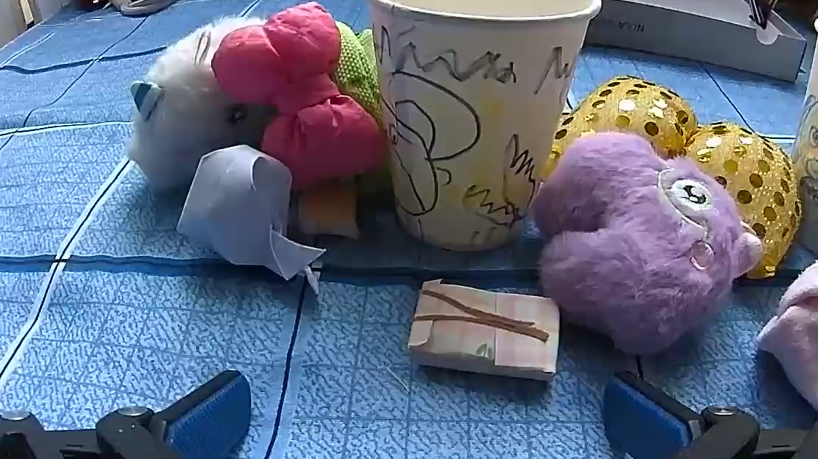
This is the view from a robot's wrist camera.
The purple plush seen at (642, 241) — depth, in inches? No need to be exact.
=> 6
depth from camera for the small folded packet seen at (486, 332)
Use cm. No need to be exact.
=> 16
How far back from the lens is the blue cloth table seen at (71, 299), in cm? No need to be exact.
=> 17
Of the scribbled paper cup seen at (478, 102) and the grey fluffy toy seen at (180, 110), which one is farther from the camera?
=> grey fluffy toy
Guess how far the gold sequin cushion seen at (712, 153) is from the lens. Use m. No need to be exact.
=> 0.19
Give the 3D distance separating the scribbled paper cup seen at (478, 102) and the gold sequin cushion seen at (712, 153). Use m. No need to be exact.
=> 0.10
